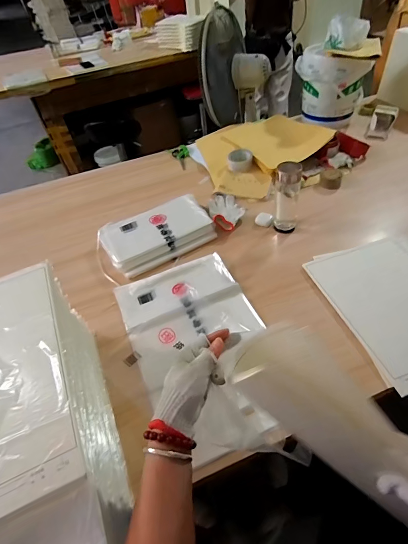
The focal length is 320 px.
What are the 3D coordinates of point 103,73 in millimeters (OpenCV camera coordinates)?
(-695, -1381, 2344)

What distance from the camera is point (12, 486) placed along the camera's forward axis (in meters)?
0.33

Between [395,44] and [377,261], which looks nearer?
[377,261]

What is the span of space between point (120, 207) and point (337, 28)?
1010 mm

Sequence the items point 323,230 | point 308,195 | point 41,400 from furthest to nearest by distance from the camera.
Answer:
point 308,195 > point 323,230 > point 41,400

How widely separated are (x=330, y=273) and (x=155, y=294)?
450mm

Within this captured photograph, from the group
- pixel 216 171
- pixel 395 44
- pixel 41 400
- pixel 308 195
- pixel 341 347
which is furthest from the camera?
pixel 395 44

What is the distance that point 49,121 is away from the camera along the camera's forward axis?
248.3 centimetres

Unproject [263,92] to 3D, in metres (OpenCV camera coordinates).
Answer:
(0.458, -1.358, 2.484)

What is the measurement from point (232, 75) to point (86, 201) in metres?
0.82

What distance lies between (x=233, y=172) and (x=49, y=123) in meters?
1.99

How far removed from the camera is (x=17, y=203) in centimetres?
114.8

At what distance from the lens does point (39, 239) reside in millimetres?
1062

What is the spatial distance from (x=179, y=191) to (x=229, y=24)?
2.541 ft

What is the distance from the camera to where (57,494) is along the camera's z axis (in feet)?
1.07

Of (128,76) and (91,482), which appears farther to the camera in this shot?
(128,76)

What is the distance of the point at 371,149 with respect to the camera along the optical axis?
1.17 m

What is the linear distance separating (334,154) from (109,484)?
1.16 meters

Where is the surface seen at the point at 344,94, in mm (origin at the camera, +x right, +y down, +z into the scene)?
(539, -673, 1233)

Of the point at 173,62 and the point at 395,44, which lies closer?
the point at 395,44

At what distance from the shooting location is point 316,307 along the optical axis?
0.73 meters

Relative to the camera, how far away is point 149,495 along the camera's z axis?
0.33m

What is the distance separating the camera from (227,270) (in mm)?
835
